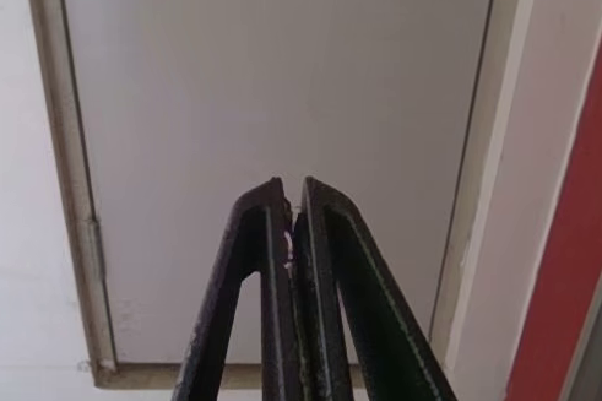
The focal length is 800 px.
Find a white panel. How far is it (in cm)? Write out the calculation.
Location: (281, 34)
Edge pixels: (76, 75), (476, 75)
Span in the image = 476 − 76 = 400 px
Physical span ≈ 51.1 cm
Distance = focal length × physical span ÷ span in the image = 800 × 51.1 ÷ 400 = 102.2 cm
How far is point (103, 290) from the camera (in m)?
1.256
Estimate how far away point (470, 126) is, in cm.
105.8
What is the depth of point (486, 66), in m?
1.004
